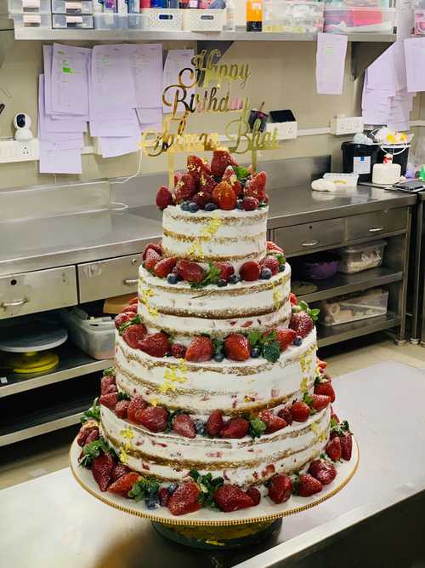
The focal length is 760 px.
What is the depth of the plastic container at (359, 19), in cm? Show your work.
Opposite edges: (323, 17), (394, 17)
True size ≈ 39.1 cm
Size in pixels = 394 - 323 = 71 px
Depth = focal length * true size / size in pixels = 760 * 39.1 / 71 = 418.5 cm
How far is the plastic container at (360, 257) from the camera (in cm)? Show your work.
Opposite edges: (339, 262), (383, 253)
True size ≈ 25.3 cm
Size in pixels = sqrt((383 - 339)^2 + (262 - 253)^2) = 45 px
Depth = focal length * true size / size in pixels = 760 * 25.3 / 45 = 427.3 cm
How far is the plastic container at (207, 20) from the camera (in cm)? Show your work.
Opposite edges: (182, 19), (226, 21)
True size ≈ 20.3 cm
Size in pixels = sqrt((226 - 182)^2 + (21 - 19)^2) = 44 px
Depth = focal length * true size / size in pixels = 760 * 20.3 / 44 = 350.6 cm
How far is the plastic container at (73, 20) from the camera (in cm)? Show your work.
Opposite edges: (52, 21), (93, 21)
True size ≈ 17.2 cm
Size in pixels = 93 - 52 = 41 px
Depth = focal length * true size / size in pixels = 760 * 17.2 / 41 = 318.8 cm
